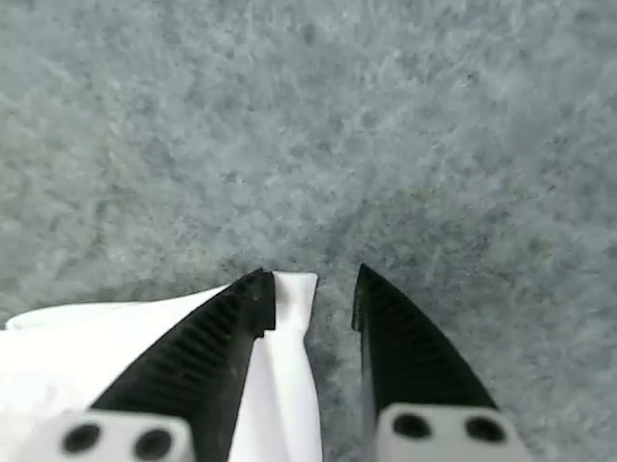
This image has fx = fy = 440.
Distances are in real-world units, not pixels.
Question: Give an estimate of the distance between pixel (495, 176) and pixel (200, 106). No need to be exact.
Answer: 0.08 metres

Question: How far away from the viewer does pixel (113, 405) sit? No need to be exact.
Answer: 0.08 metres

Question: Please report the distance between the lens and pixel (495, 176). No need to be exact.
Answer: 0.11 metres

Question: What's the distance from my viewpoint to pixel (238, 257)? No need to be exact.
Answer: 0.12 metres

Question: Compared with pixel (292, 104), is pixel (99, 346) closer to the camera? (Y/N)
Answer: N

